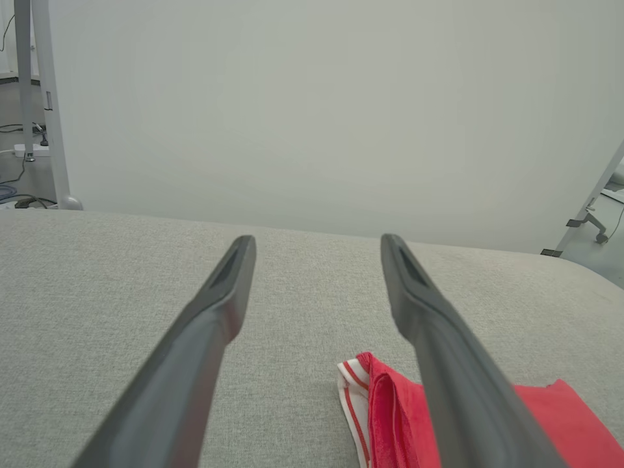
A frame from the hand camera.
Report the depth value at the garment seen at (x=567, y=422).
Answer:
24.6 centimeters
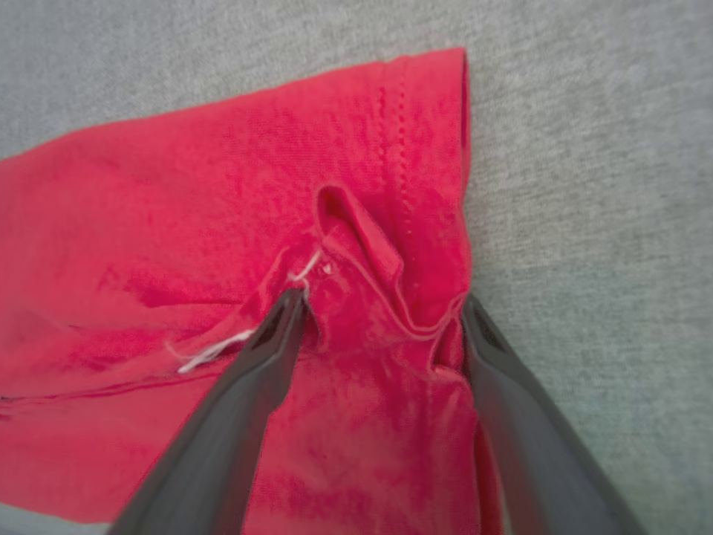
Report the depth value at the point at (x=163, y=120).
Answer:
11.3 centimeters
